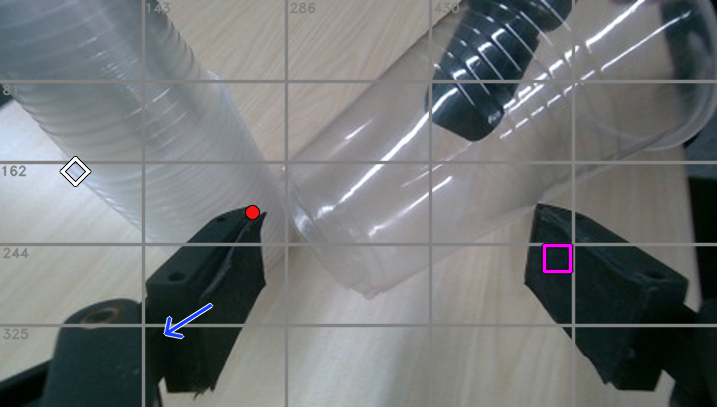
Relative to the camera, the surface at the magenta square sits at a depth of three inches.
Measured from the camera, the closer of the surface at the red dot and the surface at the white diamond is the surface at the red dot.
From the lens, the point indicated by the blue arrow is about three inches away.
